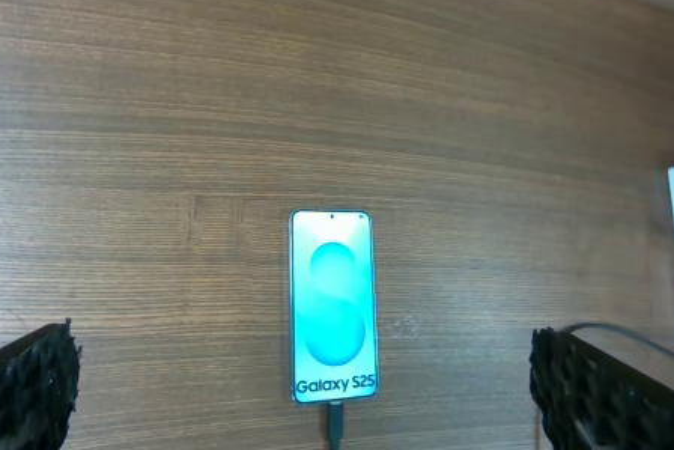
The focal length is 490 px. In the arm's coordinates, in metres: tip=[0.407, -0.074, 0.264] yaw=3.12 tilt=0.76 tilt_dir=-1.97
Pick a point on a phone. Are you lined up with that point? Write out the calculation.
Phone: at (331, 234)
Where the gripper would land, going straight down: (184, 312)
Gap right in the image: about 0.111 m
Gap up in the image: about 0.062 m
Image right, in the arm's axes = (cos(yaw), sin(yaw)) = (cos(3.12), sin(3.12)) = (-1.000, 0.022)
Image up, in the arm's axes = (-sin(yaw), cos(yaw)) = (-0.022, -1.000)
Move = gap right * image right + gap up * image up = 0.111 * (-1.000, 0.022) + 0.062 * (-0.022, -1.000) = (-0.112, -0.060) m
Goal = tip + move = (0.407, -0.074) + (-0.112, -0.060) = (0.295, -0.134) m
Length of the move = sqrt((-0.112)^2 + (-0.060)^2) = 0.127 m
Lined up (within 0.02 m)? 0.127 >= 0.02, so no
